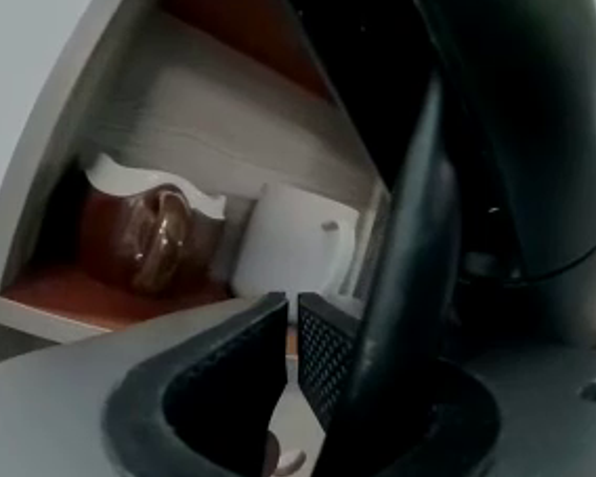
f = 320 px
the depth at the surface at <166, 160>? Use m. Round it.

About 0.24 m

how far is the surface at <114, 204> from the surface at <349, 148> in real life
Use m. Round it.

About 0.25 m

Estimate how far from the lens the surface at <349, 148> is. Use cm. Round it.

About 33 cm

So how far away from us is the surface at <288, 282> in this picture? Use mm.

About 232 mm

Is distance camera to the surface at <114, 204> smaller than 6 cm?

No

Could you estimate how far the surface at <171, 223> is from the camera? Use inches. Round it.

About 5 in

